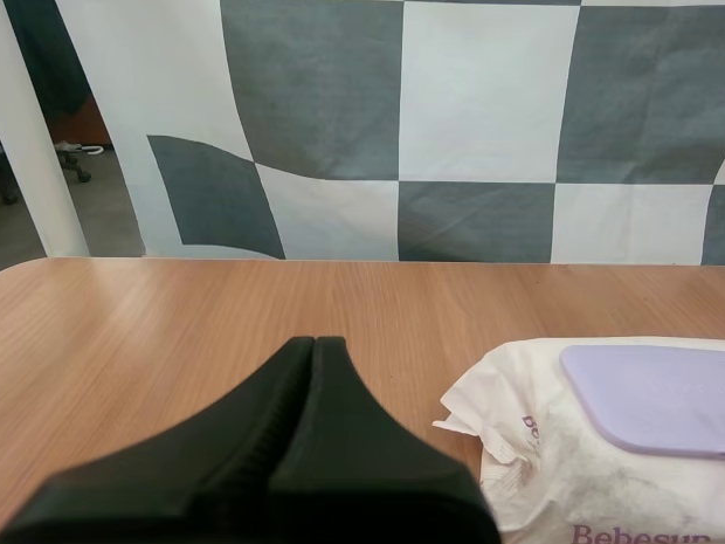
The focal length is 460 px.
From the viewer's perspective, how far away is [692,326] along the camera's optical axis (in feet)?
1.185

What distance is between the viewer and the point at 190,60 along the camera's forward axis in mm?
402

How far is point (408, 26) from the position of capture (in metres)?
0.393

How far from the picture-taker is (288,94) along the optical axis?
410 mm

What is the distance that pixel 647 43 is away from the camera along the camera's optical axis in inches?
15.52

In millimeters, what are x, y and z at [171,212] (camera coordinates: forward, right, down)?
(485, -203, -64)

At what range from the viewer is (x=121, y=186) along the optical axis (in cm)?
240.1

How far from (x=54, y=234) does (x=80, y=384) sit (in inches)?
8.60

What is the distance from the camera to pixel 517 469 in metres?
0.223

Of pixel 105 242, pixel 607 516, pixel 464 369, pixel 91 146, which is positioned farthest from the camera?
pixel 91 146

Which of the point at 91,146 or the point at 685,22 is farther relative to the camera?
the point at 91,146

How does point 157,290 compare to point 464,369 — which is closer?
point 464,369

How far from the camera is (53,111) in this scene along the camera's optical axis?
2.341 meters

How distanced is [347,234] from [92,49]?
28.6 centimetres

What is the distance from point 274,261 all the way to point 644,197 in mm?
370

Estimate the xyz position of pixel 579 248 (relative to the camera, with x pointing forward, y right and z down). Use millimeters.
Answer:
(449, 217, -23)

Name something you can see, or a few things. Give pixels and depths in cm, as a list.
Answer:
- pack (596, 459): 17.8 cm

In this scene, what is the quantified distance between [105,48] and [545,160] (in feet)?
1.372
